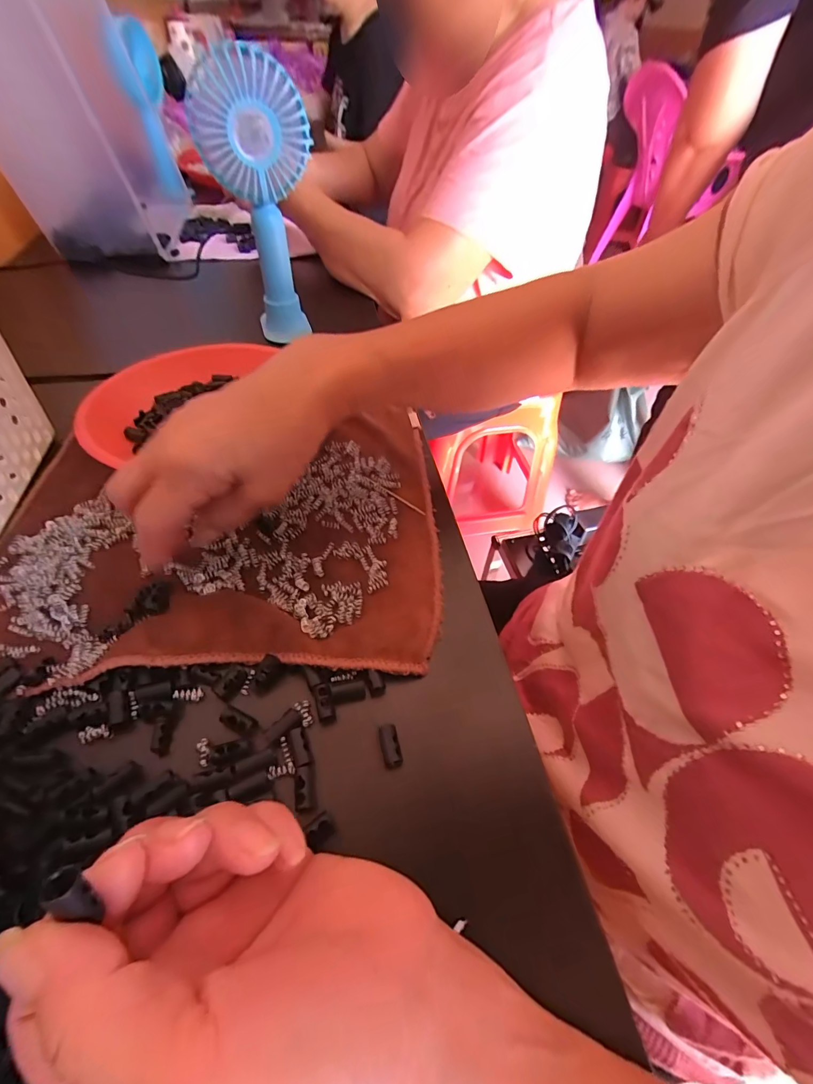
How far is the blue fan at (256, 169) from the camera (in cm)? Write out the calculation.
Opposite edges: (206, 49), (310, 332)
Real span ≈ 31.5 cm
Span in pixels = sqrt((310 - 206)^2 + (332 - 49)^2) = 302 px
Focal length ≈ 430 px
Distance from the camera = focal length * real span / span in pixels = 430 * 31.5 / 302 = 44.9 cm
